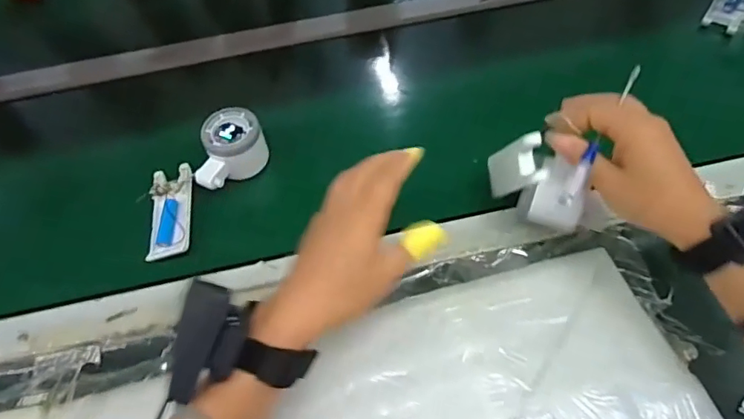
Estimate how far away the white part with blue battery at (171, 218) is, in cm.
50.6
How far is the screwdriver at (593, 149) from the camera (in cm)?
39.3
